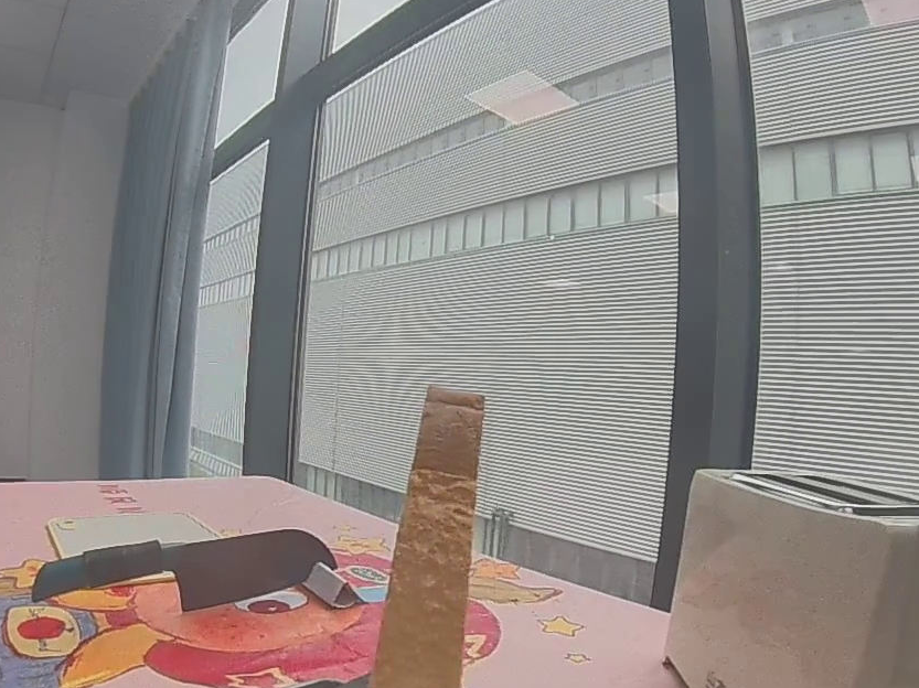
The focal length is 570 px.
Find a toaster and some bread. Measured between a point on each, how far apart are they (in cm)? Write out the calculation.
Toaster: pixel (845, 664), depth: about 20.7 cm
Bread: pixel (428, 586), depth: about 8.4 cm
Gap across the image: about 21.6 cm
Depth gap = 20.7 - 8.4 = 12.3 cm
Straight-line distance = sqrt(gap across the image^2 + depth gap^2) = sqrt(21.6^2 + 12.3^2) = 24.9 cm
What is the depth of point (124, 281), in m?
3.00
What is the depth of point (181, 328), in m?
2.36
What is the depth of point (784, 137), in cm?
73.6
